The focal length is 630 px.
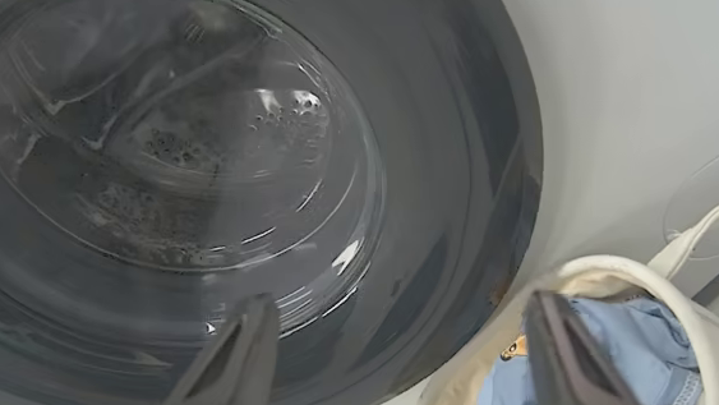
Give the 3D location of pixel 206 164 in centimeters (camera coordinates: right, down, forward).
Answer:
(-11.3, -2.8, 47.4)

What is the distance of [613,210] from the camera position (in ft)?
1.527

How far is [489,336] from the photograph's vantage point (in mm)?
514

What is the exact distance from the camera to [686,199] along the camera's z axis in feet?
1.527

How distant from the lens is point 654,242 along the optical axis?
487 millimetres

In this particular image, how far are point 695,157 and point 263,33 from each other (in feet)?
1.036

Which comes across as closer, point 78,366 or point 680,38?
point 680,38

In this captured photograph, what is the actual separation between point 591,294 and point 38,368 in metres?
0.423

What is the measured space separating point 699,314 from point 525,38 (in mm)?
191

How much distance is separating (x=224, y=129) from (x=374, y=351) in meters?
0.203

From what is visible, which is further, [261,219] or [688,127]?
[261,219]

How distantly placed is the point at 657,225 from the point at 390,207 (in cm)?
21.7

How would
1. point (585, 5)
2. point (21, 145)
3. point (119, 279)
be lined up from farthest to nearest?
point (119, 279) → point (21, 145) → point (585, 5)

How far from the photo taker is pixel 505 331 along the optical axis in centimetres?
50.6

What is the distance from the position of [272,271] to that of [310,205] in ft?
0.233

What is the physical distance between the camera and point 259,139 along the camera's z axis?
463mm

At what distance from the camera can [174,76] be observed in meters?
0.424

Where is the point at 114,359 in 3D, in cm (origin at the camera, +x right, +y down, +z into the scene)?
(-19.6, 12.7, 51.3)

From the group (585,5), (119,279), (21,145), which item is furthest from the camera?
(119,279)

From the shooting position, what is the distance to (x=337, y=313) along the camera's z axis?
49.1 centimetres

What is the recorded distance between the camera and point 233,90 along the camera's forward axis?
1.422ft

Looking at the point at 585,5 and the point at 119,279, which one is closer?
the point at 585,5

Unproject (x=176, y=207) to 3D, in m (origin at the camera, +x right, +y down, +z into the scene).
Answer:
(-0.140, 0.005, 0.494)
